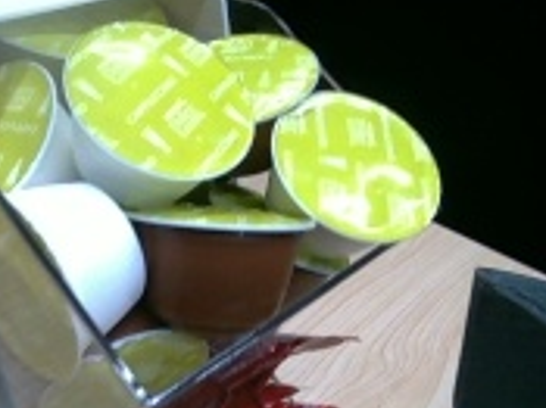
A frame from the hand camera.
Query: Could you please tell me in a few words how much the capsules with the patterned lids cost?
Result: Sorry, the photo can't show that.
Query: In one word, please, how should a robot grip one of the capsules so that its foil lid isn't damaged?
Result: Gently
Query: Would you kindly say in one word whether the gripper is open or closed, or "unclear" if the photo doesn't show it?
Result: Unclear
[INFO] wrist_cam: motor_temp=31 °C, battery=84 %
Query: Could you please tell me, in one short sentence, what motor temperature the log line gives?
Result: The motor temperature is 31 °C.
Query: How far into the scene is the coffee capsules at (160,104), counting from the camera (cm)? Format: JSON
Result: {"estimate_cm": 18}
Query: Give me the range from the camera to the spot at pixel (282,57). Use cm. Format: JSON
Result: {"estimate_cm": 23}
